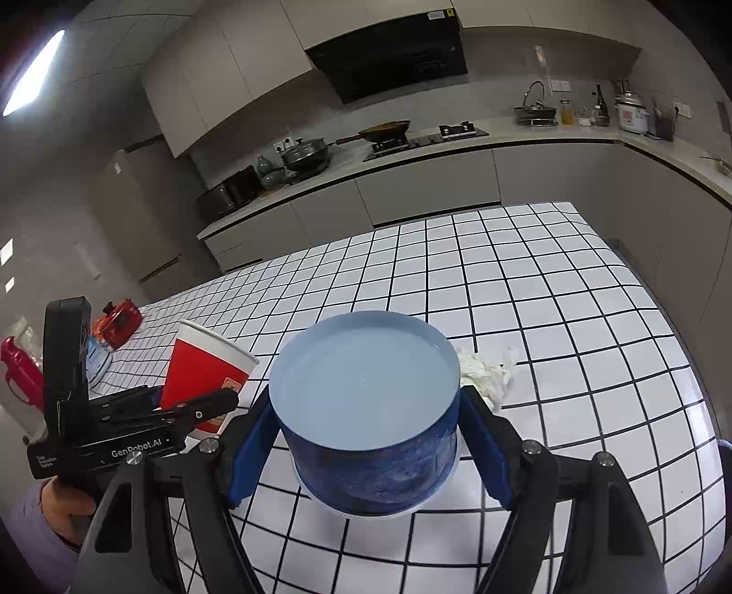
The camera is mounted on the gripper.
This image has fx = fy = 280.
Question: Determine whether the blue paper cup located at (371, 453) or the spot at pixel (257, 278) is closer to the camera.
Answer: the blue paper cup located at (371, 453)

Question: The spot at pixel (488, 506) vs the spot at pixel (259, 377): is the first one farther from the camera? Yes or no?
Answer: no

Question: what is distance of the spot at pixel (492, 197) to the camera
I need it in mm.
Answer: 1360 millimetres

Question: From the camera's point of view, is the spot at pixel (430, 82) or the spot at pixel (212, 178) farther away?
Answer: the spot at pixel (212, 178)

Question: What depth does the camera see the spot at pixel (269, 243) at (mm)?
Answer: 1825 millimetres

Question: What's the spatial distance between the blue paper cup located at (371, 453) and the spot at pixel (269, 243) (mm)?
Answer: 1956 millimetres

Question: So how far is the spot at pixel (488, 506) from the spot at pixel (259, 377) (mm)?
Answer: 266 millimetres

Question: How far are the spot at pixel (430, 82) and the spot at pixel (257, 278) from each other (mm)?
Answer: 1821 millimetres

